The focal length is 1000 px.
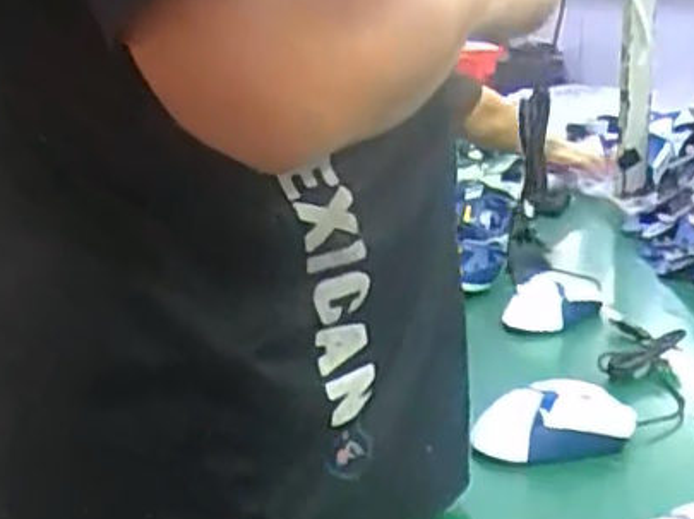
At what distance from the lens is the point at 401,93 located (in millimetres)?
429

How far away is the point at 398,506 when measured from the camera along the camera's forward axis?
0.629 m

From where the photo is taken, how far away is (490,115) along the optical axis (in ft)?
5.280

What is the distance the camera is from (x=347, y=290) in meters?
0.558

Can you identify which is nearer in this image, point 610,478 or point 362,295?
point 362,295

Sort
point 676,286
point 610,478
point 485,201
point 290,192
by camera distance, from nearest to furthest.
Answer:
point 290,192 → point 610,478 → point 676,286 → point 485,201

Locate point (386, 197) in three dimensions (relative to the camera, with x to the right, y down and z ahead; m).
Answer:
(0.026, -0.041, 0.665)

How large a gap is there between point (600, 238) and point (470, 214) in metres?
0.215

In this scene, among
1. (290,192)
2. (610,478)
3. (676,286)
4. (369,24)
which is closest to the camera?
(369,24)

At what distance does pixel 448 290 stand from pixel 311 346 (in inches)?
7.31

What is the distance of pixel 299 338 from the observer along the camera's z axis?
565 millimetres

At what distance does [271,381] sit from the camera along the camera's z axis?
0.561 m

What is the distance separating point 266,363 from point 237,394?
0.077 ft

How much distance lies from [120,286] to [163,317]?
0.091ft

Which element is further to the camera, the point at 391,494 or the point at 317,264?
the point at 391,494

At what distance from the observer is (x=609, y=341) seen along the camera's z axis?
101.9 centimetres

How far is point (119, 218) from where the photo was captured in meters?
0.535

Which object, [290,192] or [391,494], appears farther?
[391,494]

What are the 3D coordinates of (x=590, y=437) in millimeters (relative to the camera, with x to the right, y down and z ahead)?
(185, 136, 748)

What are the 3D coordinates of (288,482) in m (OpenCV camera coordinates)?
(-0.033, 0.126, 0.565)

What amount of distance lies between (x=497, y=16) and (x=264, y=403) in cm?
32.7

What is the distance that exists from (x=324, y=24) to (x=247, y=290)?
0.182 meters

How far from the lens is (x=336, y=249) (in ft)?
1.834
